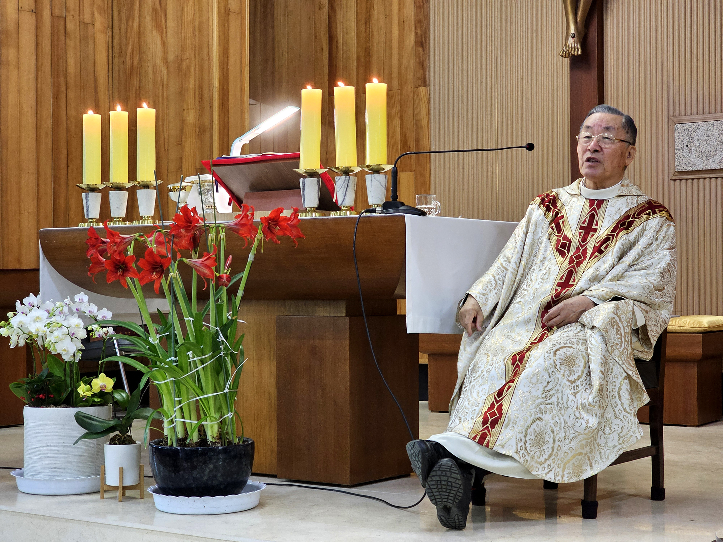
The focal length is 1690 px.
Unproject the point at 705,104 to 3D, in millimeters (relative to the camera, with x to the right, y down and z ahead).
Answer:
(1914, -923, 9378)

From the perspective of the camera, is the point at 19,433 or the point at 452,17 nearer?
the point at 19,433

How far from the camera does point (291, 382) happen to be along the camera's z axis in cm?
546

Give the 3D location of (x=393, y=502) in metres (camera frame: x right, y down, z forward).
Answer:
(0.09, 0.66, 4.83)

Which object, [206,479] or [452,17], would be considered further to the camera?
[452,17]

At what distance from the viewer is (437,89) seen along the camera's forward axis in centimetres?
1112

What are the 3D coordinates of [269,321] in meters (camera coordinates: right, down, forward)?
(-0.31, 0.17, 5.73)

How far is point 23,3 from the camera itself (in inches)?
323

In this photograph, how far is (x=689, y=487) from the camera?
5.34m

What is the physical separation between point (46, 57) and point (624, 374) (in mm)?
4618

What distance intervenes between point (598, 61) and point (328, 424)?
5.07 meters

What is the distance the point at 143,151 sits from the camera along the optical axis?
599 cm

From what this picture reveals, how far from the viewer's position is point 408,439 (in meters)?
5.67

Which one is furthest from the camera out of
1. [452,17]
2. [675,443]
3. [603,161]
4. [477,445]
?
[452,17]

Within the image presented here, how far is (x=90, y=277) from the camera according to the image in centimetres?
620

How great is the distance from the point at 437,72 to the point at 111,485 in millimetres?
6606

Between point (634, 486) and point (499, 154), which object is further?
point (499, 154)

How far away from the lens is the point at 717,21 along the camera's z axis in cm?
933

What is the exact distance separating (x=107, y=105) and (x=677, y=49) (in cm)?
321

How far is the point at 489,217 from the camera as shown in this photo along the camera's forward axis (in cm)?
1084

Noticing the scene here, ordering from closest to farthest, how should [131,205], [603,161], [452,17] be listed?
[603,161] → [131,205] → [452,17]

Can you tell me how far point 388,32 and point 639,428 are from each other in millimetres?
7209

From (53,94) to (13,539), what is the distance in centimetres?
430
